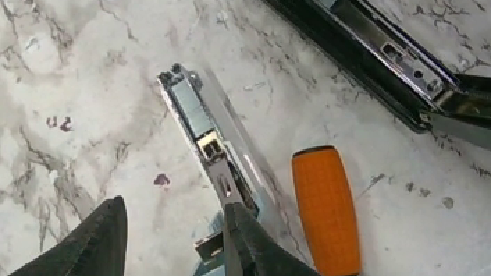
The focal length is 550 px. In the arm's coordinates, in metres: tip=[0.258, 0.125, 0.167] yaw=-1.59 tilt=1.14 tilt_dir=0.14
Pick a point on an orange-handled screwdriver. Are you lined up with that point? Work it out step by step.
Orange-handled screwdriver: at (326, 209)
Spot straight below the gripper: (281, 247)
Offset right in the picture ≈ 0.028 m
Offset up in the picture ≈ 0.016 m
Picture right, in the arm's axes = (cos(yaw), sin(yaw)) = (cos(-1.59), sin(-1.59)) = (-0.019, -1.000)
Picture up, in the arm's axes = (-sin(yaw), cos(yaw)) = (1.000, -0.019)
Move = offset right * picture right + offset up * picture up = 0.028 * (-0.019, -1.000) + 0.016 * (1.000, -0.019) = (0.015, -0.028) m
Goal = tip + move = (0.258, 0.125) + (0.015, -0.028) = (0.273, 0.097) m
Distance to move = sqrt(0.015^2 + (-0.028)^2) = 0.032 m
Lined up (within 0.02 m)? 0.032 >= 0.02, so no
